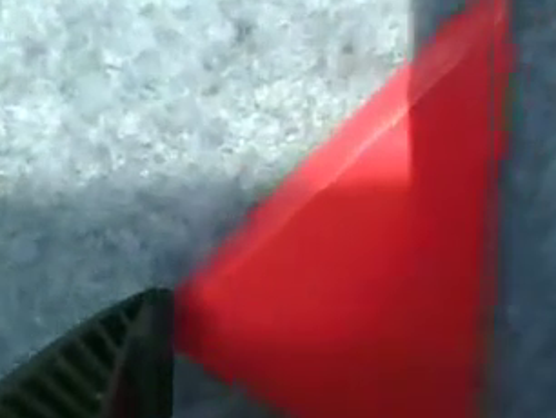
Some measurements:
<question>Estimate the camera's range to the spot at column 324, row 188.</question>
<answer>10.7 centimeters</answer>
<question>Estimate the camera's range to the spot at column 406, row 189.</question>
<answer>10.7 centimeters</answer>
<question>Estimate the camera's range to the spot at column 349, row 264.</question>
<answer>11.2 centimeters</answer>
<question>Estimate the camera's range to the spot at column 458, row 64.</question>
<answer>10.1 centimeters</answer>
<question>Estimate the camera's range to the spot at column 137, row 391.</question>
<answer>11.0 centimeters</answer>
